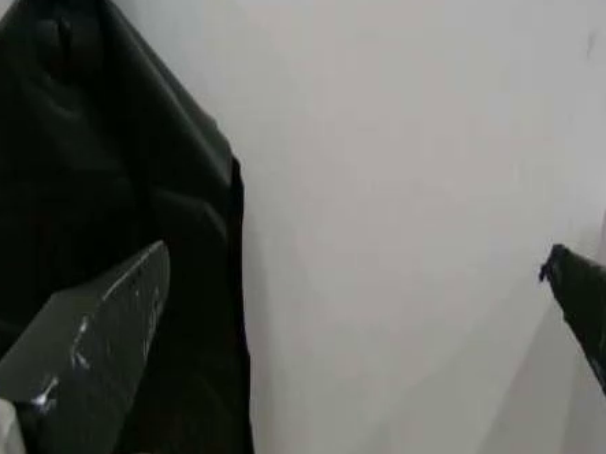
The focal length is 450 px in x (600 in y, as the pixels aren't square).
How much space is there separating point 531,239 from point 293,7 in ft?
0.907

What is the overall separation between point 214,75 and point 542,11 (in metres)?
0.285

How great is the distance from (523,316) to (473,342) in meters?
0.053

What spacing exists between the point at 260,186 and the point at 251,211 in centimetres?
2.0

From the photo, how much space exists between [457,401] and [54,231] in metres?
0.416

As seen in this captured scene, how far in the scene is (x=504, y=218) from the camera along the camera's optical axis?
1.374 feet

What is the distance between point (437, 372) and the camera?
45.4cm

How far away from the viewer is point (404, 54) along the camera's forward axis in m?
0.386

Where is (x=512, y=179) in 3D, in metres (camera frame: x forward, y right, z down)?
(0.411, 0.195, -0.033)

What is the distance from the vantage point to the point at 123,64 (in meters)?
0.361

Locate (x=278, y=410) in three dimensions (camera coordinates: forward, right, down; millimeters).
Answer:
(462, -26, 145)

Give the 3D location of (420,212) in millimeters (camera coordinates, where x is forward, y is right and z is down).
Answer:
(417, 111, -10)

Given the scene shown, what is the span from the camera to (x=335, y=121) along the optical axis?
0.397 meters

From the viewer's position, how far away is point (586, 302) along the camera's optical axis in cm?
10.0

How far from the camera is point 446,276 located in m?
0.431

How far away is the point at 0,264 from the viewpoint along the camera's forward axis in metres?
0.391

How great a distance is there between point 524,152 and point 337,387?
24.9cm

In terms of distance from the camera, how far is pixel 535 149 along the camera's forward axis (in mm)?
405
